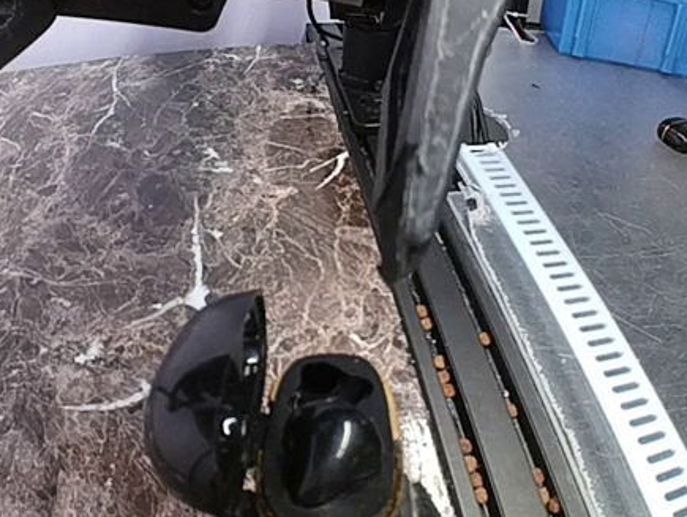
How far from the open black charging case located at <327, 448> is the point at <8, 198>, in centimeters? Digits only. 39.6
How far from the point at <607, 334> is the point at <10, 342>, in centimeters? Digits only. 34.2
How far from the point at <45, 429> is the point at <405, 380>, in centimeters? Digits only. 18.2
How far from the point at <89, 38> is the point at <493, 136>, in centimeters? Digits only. 51.5
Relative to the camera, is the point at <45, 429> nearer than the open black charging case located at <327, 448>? no
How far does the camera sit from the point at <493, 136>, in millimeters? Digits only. 453
